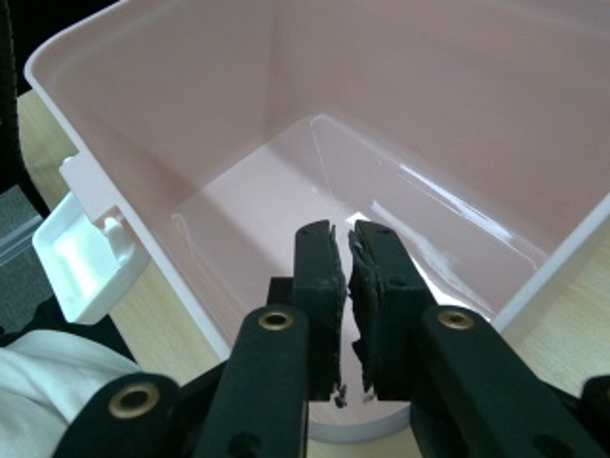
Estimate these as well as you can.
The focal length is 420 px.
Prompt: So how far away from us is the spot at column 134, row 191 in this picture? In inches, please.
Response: 9.9 in

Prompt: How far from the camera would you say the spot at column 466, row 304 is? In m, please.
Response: 0.210 m

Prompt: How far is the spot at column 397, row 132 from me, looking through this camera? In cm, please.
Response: 26.8 cm

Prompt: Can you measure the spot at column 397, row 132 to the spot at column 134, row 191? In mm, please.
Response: 170 mm

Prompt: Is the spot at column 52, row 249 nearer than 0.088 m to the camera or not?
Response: no

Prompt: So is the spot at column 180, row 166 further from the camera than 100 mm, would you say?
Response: yes

